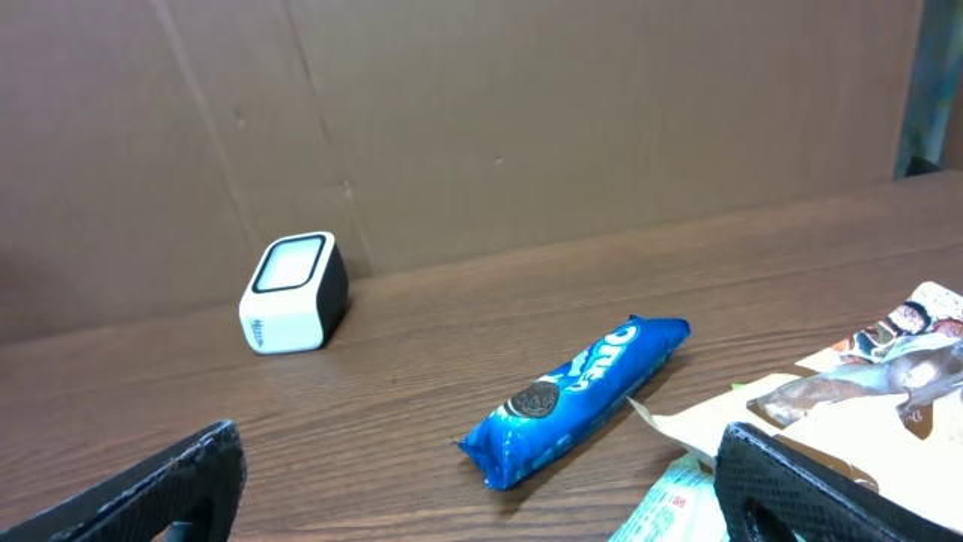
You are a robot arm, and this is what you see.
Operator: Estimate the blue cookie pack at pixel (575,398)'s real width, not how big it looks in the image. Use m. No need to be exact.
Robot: 0.05 m
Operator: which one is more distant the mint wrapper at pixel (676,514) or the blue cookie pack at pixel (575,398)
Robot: the blue cookie pack
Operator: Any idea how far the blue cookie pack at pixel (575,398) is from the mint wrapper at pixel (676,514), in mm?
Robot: 99 mm
